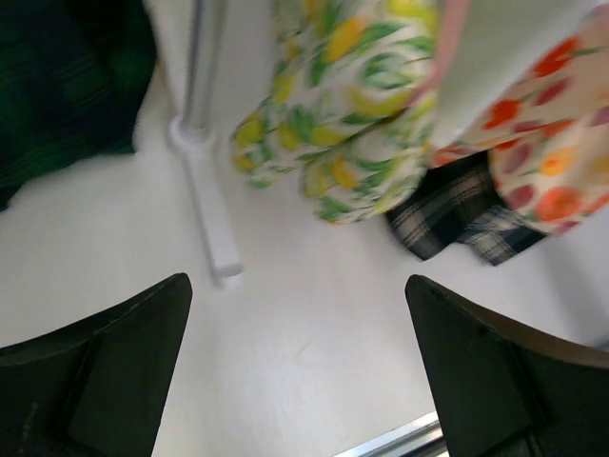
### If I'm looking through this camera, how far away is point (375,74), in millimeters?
162 mm

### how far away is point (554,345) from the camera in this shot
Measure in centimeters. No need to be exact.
8 cm

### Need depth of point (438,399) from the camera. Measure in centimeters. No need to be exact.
12 cm

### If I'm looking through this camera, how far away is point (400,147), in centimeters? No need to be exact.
19 cm

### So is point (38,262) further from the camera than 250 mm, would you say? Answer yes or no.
yes

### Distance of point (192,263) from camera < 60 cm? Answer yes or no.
yes

